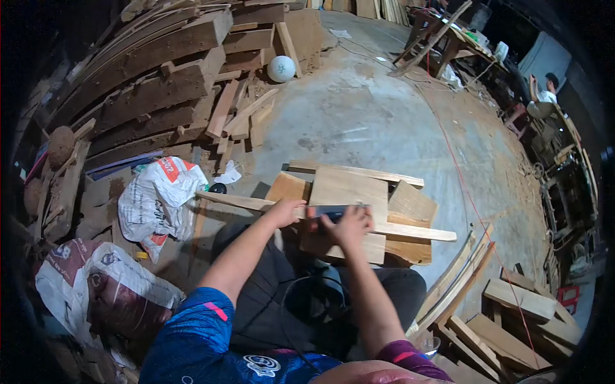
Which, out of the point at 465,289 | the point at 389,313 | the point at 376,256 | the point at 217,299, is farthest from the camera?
the point at 465,289

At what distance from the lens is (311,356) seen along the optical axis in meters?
0.256

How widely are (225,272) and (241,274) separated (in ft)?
0.144

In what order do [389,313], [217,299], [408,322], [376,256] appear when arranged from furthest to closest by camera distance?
[376,256] → [408,322] → [389,313] → [217,299]

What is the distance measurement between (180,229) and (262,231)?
0.454 meters

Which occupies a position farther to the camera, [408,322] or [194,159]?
[194,159]

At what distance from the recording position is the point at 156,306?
47.4 cm

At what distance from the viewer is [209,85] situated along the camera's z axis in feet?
1.968

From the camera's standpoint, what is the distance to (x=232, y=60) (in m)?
0.856

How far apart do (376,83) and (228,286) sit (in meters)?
1.503

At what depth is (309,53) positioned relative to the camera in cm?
112.5

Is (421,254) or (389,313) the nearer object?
(389,313)

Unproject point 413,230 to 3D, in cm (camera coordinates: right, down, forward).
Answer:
(37.1, 13.2, 65.8)

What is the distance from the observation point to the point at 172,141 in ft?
2.549

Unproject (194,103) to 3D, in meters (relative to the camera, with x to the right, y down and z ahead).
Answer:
(-0.477, -0.370, 0.627)

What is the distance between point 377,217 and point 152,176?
2.673ft

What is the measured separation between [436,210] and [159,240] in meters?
1.217

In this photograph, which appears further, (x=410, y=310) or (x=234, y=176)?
(x=234, y=176)

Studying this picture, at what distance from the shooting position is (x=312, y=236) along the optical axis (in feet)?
1.991

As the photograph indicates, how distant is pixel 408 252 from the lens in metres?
0.667

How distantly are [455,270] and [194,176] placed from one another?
1256mm

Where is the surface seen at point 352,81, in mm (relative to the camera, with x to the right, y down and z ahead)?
(277, -806, 1210)

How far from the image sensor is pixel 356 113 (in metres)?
1.058
